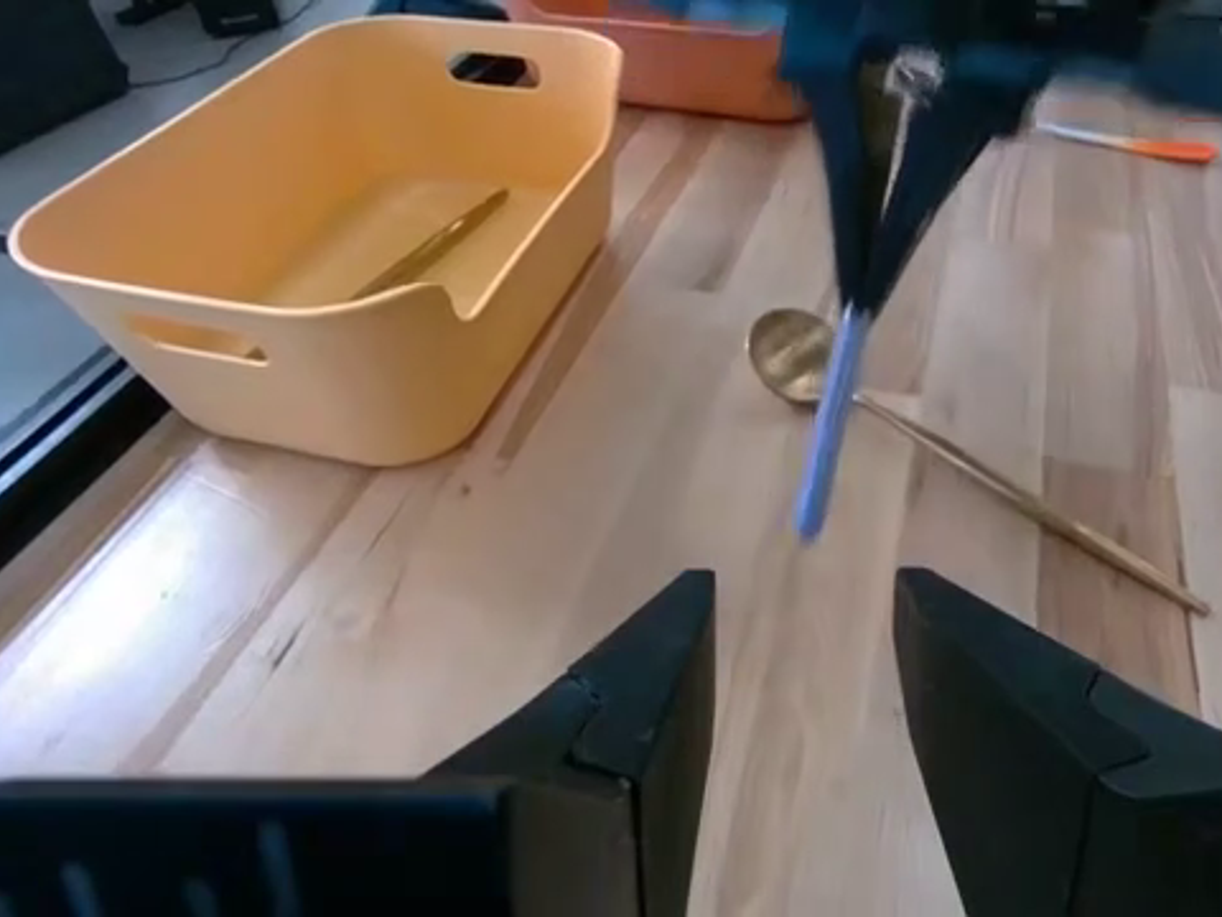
Between the orange bin near (322,230) and the gold utensil near (441,240), what's the distance in centimeters? Straight line: 5.6 cm.
Would you mind estimating how wide the orange bin near (322,230) is in centimeters? Just about 20.3 cm.
What distance separates the orange bin near (322,230) from the camera in centimeters? Roughly 37.3 cm from the viewpoint.
